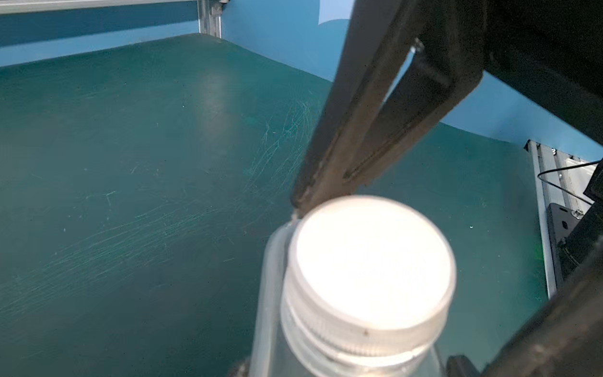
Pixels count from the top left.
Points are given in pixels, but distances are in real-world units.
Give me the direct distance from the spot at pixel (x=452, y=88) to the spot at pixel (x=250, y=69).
51.7 cm
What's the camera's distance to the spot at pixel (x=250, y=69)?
57.1 cm
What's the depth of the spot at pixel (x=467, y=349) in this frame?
22.7 cm
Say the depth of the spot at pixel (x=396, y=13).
6.4 cm
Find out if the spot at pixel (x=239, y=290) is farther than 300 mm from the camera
No
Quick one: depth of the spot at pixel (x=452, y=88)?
9.7 cm
